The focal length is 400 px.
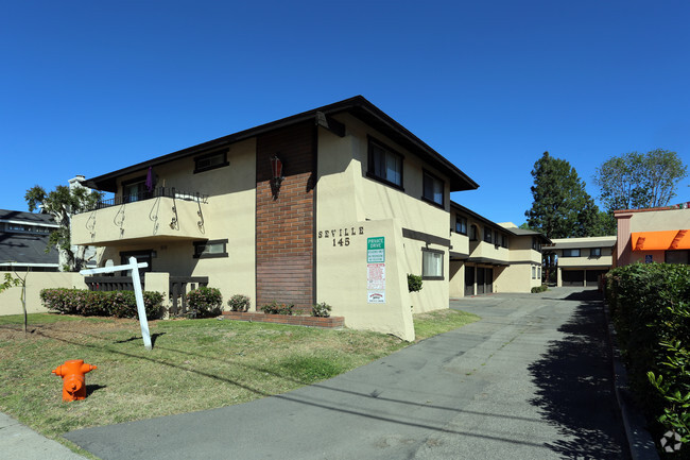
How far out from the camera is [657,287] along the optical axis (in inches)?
172

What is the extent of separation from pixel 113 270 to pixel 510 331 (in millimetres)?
11007

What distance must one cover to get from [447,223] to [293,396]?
1486 cm

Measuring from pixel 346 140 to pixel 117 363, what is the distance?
808cm

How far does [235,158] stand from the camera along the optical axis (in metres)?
15.0

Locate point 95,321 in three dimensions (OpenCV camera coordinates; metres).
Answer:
(-7.85, 2.87, 12.59)

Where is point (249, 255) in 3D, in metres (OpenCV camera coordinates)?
(-3.33, 0.89, 14.05)

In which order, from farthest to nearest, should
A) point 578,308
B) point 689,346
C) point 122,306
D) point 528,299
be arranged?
point 528,299, point 578,308, point 122,306, point 689,346

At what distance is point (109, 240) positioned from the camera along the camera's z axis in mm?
16562

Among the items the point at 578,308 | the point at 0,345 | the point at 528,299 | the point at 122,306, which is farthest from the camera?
the point at 528,299

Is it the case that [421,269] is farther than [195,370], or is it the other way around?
[421,269]

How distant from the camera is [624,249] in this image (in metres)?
21.0

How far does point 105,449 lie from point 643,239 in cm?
2393

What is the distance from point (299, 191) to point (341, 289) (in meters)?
3.49

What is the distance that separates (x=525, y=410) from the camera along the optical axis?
5.60 metres

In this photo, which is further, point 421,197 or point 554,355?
point 421,197

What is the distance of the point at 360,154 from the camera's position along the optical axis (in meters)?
12.4

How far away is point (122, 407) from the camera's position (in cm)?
556

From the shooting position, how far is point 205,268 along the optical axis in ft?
51.2

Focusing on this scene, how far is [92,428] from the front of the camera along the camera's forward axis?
4.94 metres

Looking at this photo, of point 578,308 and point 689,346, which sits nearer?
point 689,346

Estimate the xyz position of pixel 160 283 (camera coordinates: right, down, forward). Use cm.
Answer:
(-623, 180, 1357)

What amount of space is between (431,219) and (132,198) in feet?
46.1
